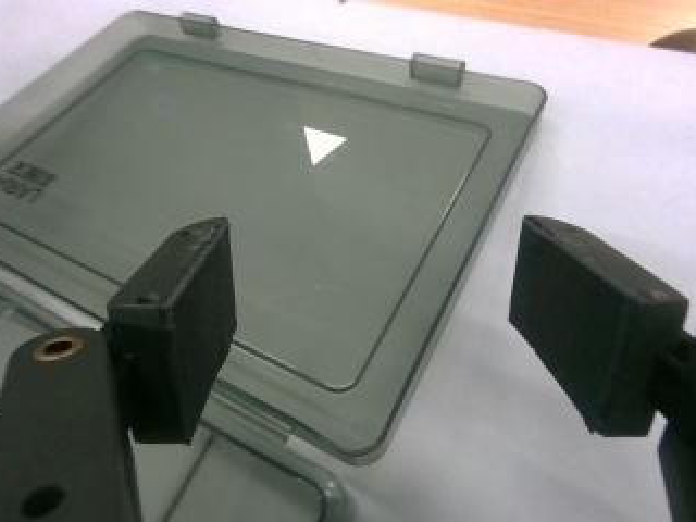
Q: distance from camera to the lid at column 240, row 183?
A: Approximately 181 millimeters.
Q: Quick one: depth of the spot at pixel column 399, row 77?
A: Depth: 190 millimeters.
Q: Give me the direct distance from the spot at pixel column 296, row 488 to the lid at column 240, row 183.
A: Approximately 109 millimeters.
